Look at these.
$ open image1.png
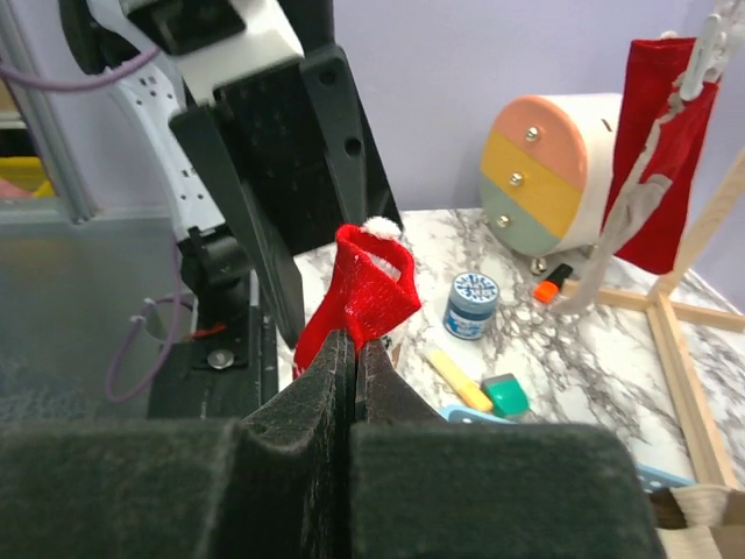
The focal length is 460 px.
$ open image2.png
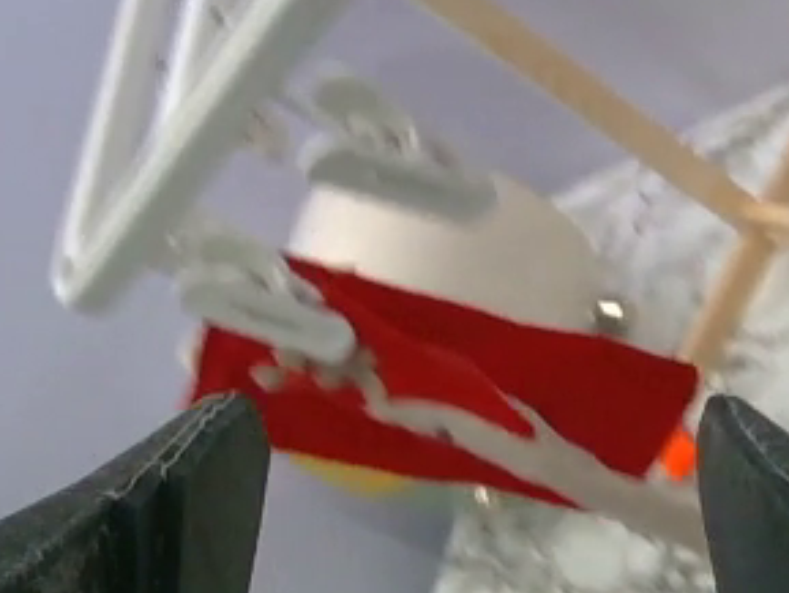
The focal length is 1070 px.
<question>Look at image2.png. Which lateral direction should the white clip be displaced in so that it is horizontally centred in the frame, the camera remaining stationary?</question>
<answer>right</answer>
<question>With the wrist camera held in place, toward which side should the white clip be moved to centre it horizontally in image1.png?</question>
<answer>left</answer>
